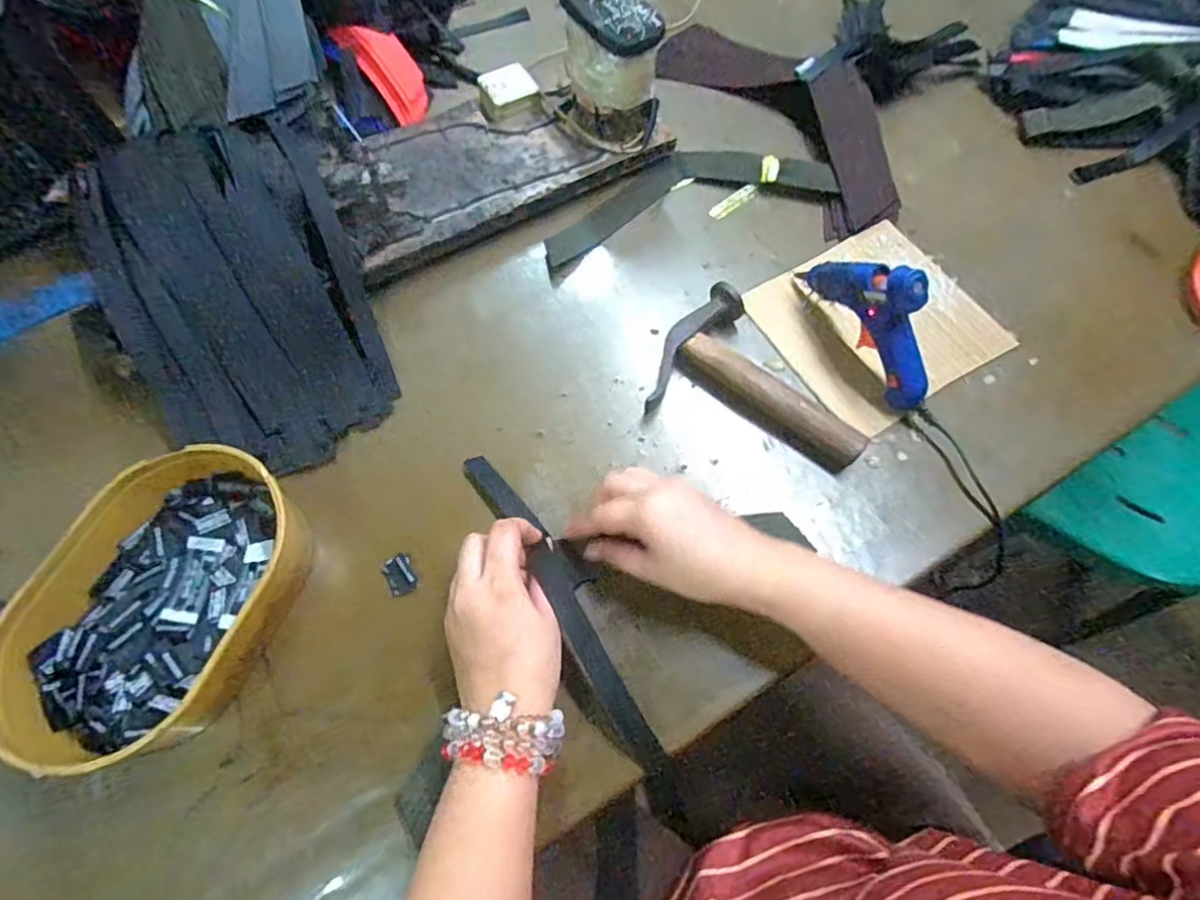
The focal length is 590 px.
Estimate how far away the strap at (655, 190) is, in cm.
53.1
